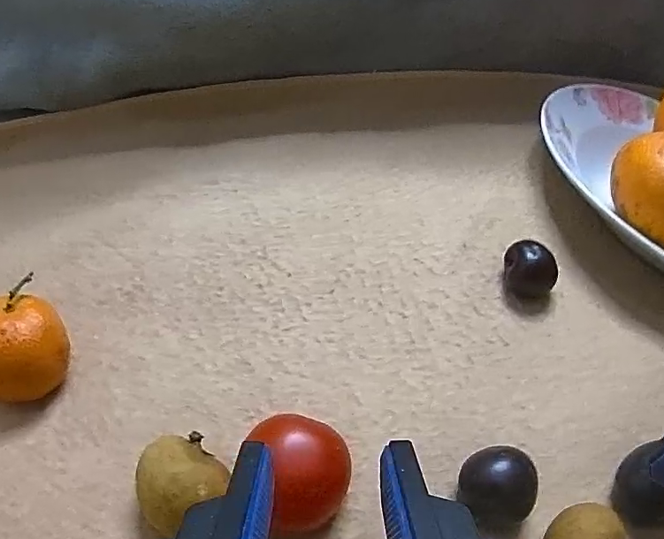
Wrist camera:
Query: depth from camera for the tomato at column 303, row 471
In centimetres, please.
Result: Approximately 12.8 centimetres
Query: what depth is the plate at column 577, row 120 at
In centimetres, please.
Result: Approximately 27.7 centimetres
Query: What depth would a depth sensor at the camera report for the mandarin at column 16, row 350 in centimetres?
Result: Approximately 14.3 centimetres
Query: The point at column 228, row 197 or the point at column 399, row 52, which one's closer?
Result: The point at column 228, row 197
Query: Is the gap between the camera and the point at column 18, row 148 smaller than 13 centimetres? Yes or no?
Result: No
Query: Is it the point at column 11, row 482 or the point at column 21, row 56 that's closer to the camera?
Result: The point at column 11, row 482
